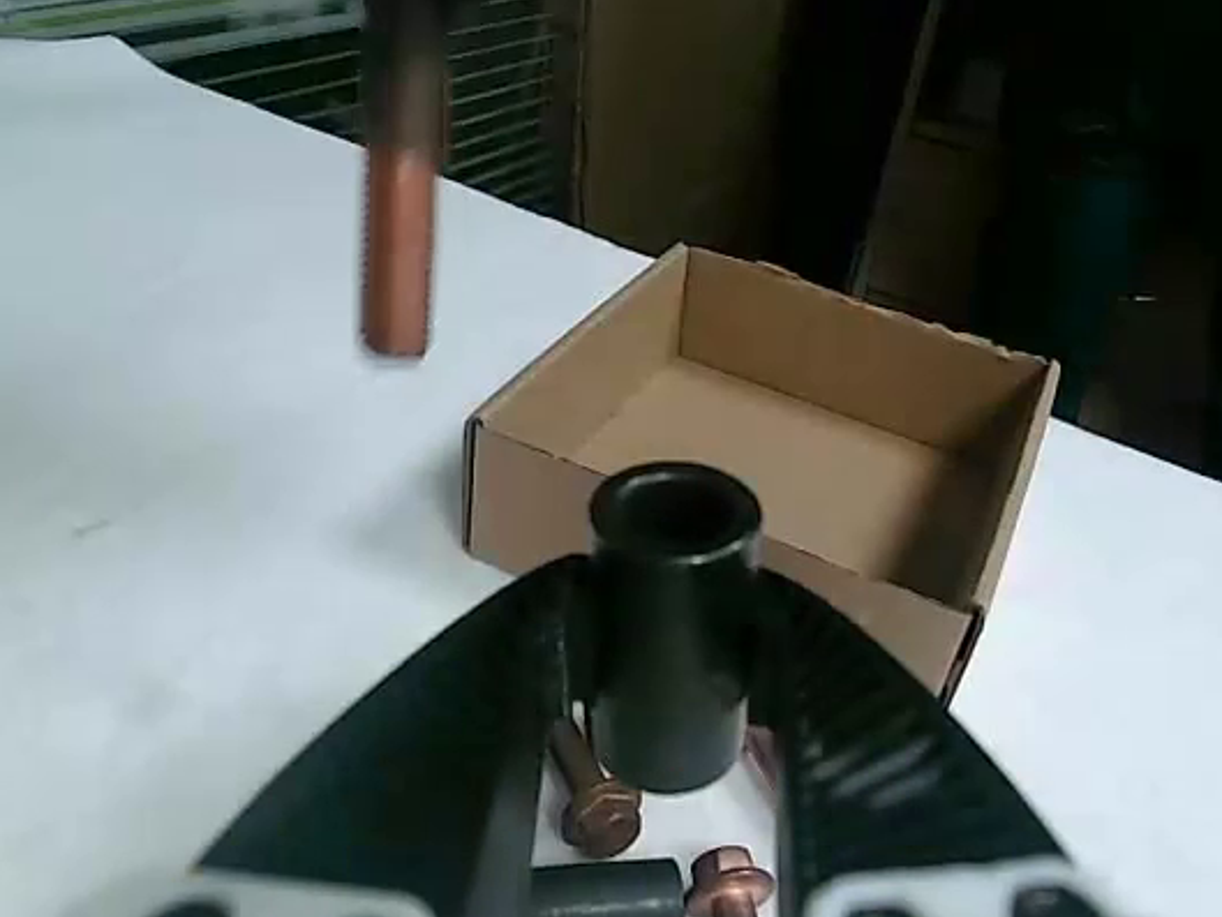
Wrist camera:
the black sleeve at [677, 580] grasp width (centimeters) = 1.8
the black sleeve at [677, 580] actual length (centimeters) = 4.4
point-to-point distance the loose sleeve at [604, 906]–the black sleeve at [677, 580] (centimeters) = 13.4
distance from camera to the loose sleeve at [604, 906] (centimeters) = 22.4
